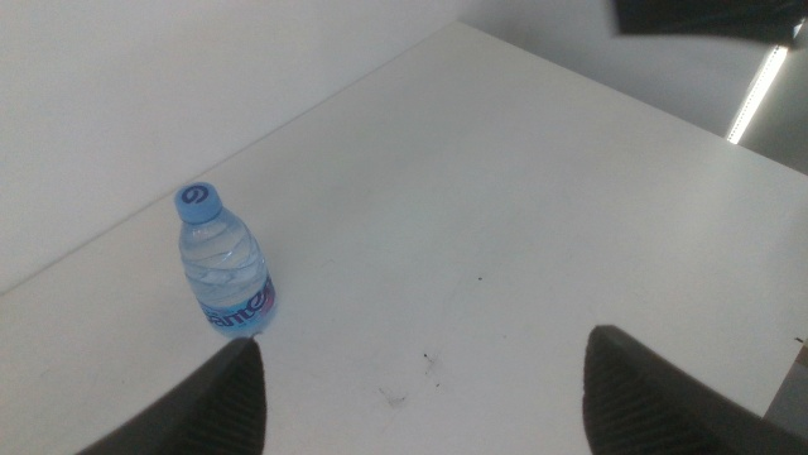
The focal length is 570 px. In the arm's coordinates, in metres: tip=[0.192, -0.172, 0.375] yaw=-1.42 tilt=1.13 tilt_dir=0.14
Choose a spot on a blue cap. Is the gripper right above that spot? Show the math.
Blue cap: pixel (197, 201)
Going straight down, the gripper lands: below the picture
Offset right in the picture ≈ -0.155 m
Offset up in the picture ≈ 0.249 m
Picture right, in the arm's axes = (cos(yaw), sin(yaw)) = (cos(-1.42), sin(-1.42)) = (0.150, -0.989)
Picture up, in the arm's axes = (-sin(yaw), cos(yaw)) = (0.989, 0.150)
Move = offset right × picture right + offset up × picture up = -0.155 × (0.150, -0.989) + 0.249 × (0.989, 0.150) = (0.223, 0.191) m
Goal = tip + move = (0.192, -0.172) + (0.223, 0.191) = (0.415, 0.019) m
Length of the move = √(0.223² + 0.191²) = 0.294 m
Lined up (within 0.02 m)? 0.294 ≥ 0.02, so no
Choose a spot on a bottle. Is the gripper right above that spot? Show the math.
Bottle: pixel (220, 252)
Going straight down, the gripper lands: below the picture
Offset right in the picture ≈ -0.150 m
Offset up in the picture ≈ 0.240 m
Picture right, in the arm's axes = (cos(yaw), sin(yaw)) = (cos(-1.42), sin(-1.42)) = (0.150, -0.989)
Picture up, in the arm's axes = (-sin(yaw), cos(yaw)) = (0.989, 0.150)
Move = offset right × picture right + offset up × picture up = -0.150 × (0.150, -0.989) + 0.240 × (0.989, 0.150) = (0.215, 0.184) m
Goal = tip + move = (0.192, -0.172) + (0.215, 0.184) = (0.407, 0.012) m
Length of the move = √(0.215² + 0.184²) = 0.283 m
Lined up (within 0.02 m)? 0.283 ≥ 0.02, so no
